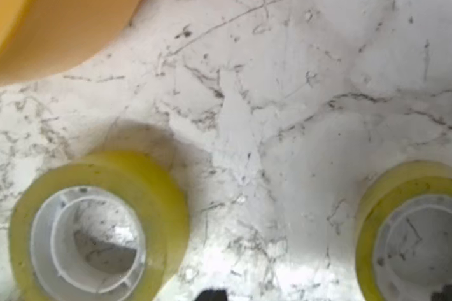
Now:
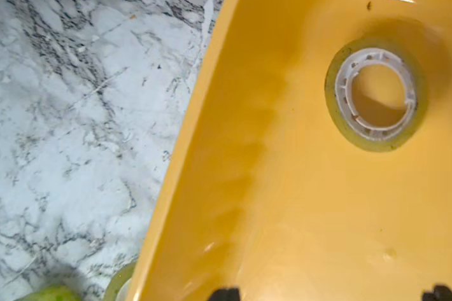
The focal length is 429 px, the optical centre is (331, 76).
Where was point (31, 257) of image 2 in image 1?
out of view
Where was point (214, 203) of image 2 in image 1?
out of view
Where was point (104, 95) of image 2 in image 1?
out of view
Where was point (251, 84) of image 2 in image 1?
out of view
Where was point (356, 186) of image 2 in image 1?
out of view
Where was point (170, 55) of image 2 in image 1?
out of view
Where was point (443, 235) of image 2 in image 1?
out of view
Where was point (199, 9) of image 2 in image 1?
out of view
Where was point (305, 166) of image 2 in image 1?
out of view
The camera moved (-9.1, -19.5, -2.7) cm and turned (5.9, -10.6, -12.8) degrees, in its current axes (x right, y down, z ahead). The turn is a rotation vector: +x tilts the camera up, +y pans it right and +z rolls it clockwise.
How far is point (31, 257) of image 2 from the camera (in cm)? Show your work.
Match in image 1: out of view, so can't triangulate
Estimated depth ~ 23.8 cm
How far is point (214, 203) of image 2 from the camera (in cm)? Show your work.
Match in image 1: out of view, so can't triangulate
Estimated depth ~ 17.8 cm
